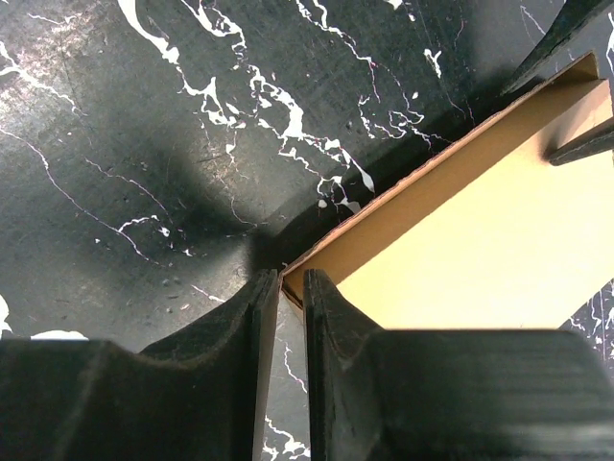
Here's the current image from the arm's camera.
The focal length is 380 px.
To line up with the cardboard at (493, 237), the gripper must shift right.
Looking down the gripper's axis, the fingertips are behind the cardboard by 1.4 inches.
